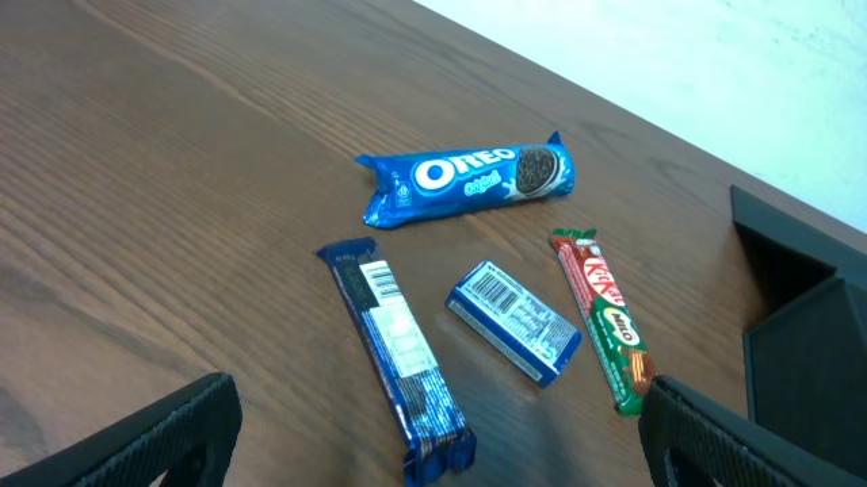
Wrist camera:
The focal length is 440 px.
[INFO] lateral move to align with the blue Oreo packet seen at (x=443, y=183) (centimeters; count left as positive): -0.4
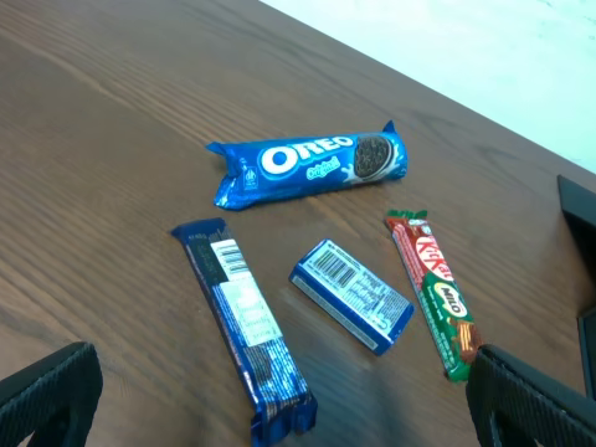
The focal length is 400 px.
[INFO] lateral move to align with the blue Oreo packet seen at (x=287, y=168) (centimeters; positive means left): -0.4
